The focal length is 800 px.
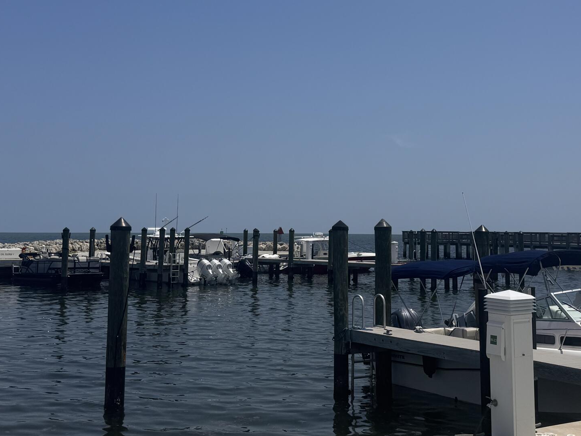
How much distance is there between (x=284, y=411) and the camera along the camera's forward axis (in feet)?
51.3

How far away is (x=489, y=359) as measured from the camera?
778cm

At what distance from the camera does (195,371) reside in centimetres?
1992

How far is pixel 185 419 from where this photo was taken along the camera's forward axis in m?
15.0

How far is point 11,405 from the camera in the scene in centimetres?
1622

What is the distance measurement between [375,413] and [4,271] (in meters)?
35.7

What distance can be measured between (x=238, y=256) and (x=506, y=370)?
57.1 metres

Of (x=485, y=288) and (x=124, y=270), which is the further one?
(x=124, y=270)

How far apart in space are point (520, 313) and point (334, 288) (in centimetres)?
908

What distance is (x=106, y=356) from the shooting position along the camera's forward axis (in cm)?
1824

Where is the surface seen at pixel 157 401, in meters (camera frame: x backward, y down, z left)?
(-16.39, 3.57, 2.57)

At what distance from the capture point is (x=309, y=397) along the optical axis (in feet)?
54.9

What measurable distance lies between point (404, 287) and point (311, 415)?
34598 mm

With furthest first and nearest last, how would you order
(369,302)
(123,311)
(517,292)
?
(369,302) > (123,311) > (517,292)

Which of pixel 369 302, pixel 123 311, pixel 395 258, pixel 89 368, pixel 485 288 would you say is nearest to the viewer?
pixel 485 288

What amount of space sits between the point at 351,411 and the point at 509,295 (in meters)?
8.75

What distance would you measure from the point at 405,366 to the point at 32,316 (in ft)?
64.1

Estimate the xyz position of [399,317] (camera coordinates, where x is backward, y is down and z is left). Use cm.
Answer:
(-1783, 217, -242)

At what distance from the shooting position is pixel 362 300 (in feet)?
54.4

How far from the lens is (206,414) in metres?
15.4

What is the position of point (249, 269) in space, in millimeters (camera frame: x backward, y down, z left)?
(-51005, 3175, 2507)

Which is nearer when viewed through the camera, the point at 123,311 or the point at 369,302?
the point at 123,311

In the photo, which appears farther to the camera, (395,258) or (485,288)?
(395,258)
